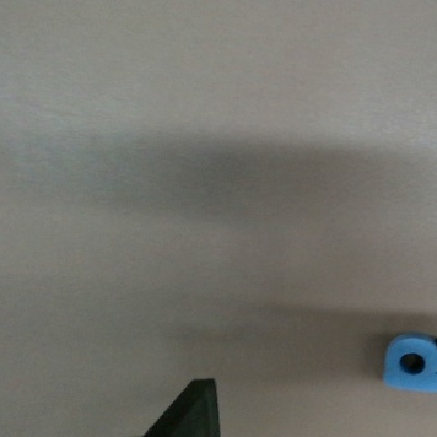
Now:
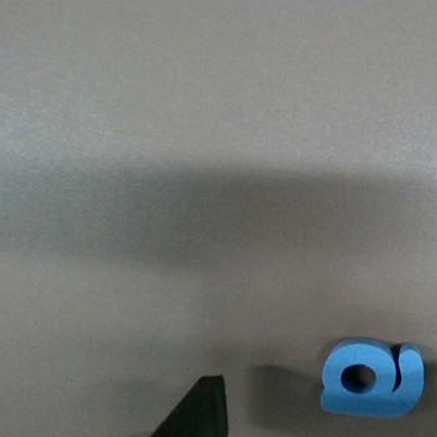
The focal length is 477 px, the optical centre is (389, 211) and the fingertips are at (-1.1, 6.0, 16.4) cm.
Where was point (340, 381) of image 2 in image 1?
[398, 365]
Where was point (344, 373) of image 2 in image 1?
[401, 360]
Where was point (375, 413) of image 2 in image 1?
[424, 388]
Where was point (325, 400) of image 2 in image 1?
[387, 379]
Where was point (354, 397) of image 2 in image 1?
[408, 376]
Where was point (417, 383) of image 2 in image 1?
out of view
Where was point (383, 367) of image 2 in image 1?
[430, 356]
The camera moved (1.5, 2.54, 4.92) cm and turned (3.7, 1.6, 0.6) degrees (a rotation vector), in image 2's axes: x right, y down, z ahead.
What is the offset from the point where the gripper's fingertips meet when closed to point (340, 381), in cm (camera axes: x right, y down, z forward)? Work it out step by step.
Same point in image 1: (398, 365)
Lens distortion: small
Without the rotation = (398, 365) rotated by (-3.7, -1.6, -0.6) degrees = (387, 400)
Parallax in x = 387 - 340 = 47 px
Pixels from centre = 387 - 389 = -2 px
Depth = (focal length * move right - pixels from centre * move ahead) / parallax = (477 * 1.5 - (-2) * 4.92) / 47 = (715.5 - (-9.84)) / 47 = 725.34 / 47 = 15.4 cm
Right of the camera = (x - centre x) * depth / focal length = (340 - 389) * 15.4 / 477 = -1.6 cm
Down from the camera = (y - centre y) * depth / focal length = (381 - 211) * 15.4 / 477 = 5.5 cm
From the fingertips = (right, down, depth) - fingertips = (-1.6, 5.5, 15.4) - (-1.1, 6.0, 16.4) = (-0.5, -0.5, -1.0) cm
Between the fingers? yes
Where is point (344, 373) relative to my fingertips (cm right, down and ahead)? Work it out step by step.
Same point in image 1: (401, 360)
Lens distortion: small
Without the rotation = (401, 360) rotated by (-3.7, -1.6, -0.6) degrees = (390, 394)
Parallax in x = 390 - 344 = 46 px
Pixels from centre = 390 - 389 = 1 px
Depth = (focal length * move right - pixels from centre * move ahead) / parallax = (477 * 1.5 - 1 * 4.92) / 46 = (715.5 - 4.92) / 46 = 710.58 / 46 = 15.4 cm
Right of the camera = (x - centre x) * depth / focal length = (344 - 389) * 15.4 / 477 = -1.5 cm
Down from the camera = (y - centre y) * depth / focal length = (373 - 211) * 15.4 / 477 = 5.2 cm
From the fingertips = (right, down, depth) - fingertips = (-1.5, 5.2, 15.4) - (-1.1, 6.0, 16.4) = (-0.4, -0.8, -1.0) cm
Between the fingers? yes
